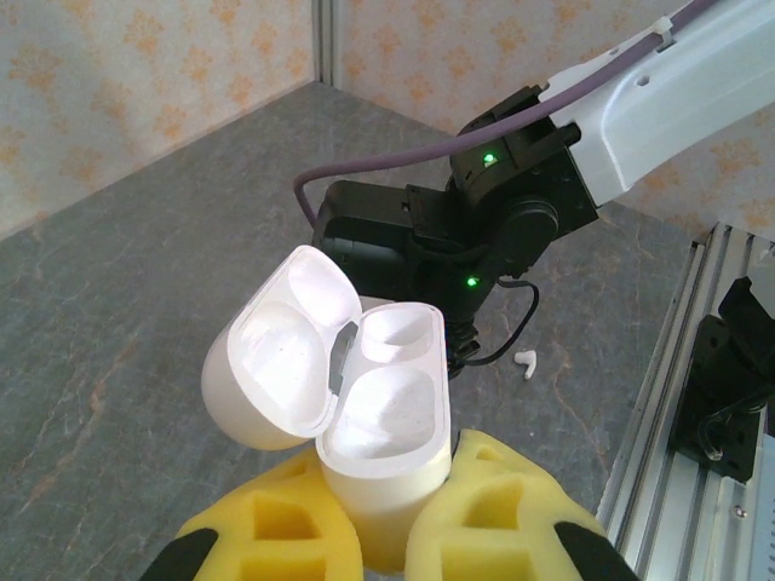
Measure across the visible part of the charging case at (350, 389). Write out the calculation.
Real size ~ 4.5 cm
Edges: (253, 297), (445, 478)
Size in the image = sqrt((445 - 253)**2 + (478 - 297)**2) = 264 px
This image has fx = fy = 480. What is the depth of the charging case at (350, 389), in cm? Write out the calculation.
Distance = focal length * real size / size in the image = 480 * 4.5 / 264 = 8.2 cm
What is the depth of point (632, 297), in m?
0.585
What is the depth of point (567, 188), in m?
0.242
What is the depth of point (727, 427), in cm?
45.7
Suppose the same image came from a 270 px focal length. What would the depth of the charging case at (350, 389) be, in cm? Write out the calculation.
Distance = focal length * real size / size in the image = 270 * 4.5 / 264 = 4.6 cm
